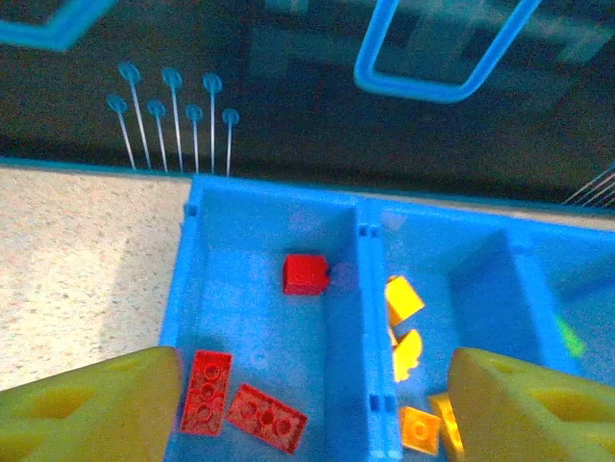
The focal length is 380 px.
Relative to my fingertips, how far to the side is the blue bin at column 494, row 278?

With respect to the gripper tips, the lateral displacement of the blue bin at column 494, row 278 is 17.9 centimeters right.

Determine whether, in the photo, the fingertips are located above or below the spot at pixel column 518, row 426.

The fingertips appear above the spot at pixel column 518, row 426 in the photo.

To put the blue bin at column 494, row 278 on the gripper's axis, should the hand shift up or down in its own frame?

For pointing at the blue bin at column 494, row 278, the required vertical shift in the end effector's frame is down.

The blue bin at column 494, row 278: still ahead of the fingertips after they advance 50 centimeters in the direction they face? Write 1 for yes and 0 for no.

0

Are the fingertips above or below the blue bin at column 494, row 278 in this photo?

The fingertips appear below the blue bin at column 494, row 278 in the photo.

